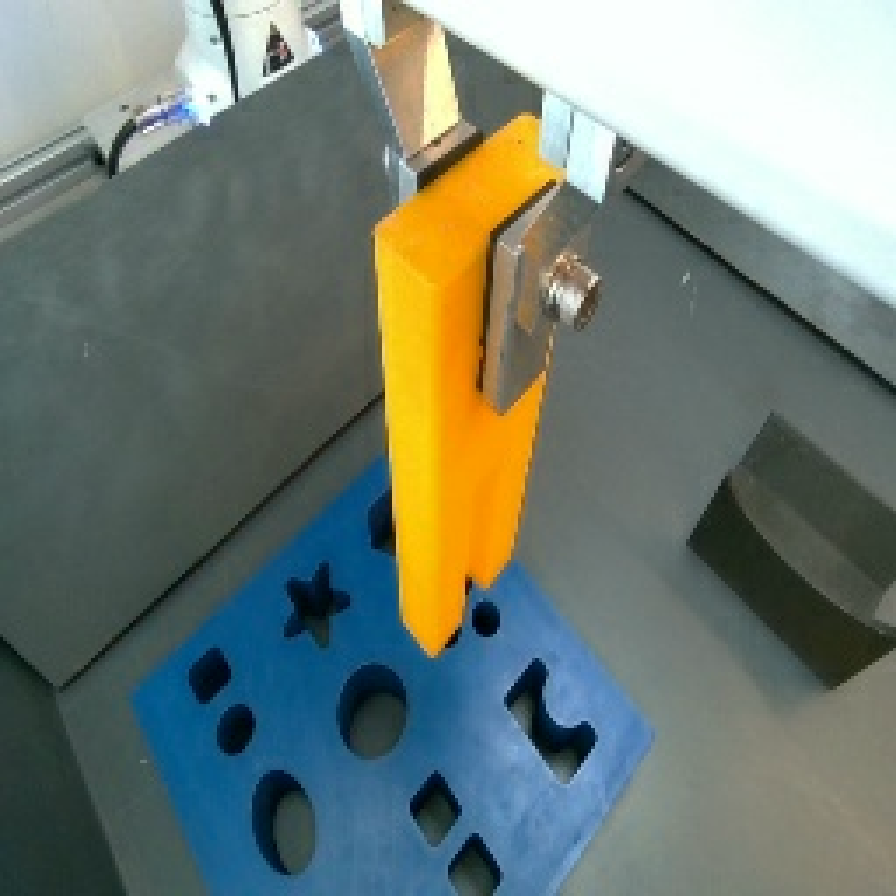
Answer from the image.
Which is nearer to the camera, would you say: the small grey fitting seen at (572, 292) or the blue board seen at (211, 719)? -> small grey fitting
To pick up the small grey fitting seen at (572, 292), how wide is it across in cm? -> 1.2
